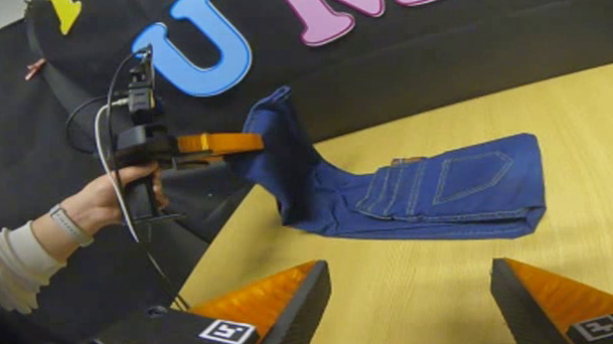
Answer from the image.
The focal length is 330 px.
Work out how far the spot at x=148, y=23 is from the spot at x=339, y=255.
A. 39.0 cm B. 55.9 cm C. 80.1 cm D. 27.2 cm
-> C.
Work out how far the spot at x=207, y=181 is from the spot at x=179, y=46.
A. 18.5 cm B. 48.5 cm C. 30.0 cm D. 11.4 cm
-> B.
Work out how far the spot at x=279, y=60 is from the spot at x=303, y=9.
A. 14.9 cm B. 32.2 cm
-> A.
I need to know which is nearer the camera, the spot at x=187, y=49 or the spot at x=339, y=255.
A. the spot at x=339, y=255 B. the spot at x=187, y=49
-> A.
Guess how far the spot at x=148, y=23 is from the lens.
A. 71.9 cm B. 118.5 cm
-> A.
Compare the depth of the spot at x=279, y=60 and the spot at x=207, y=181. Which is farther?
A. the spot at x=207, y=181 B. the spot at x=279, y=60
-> A.
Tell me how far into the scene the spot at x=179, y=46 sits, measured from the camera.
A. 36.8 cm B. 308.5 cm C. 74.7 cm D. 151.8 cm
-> C.
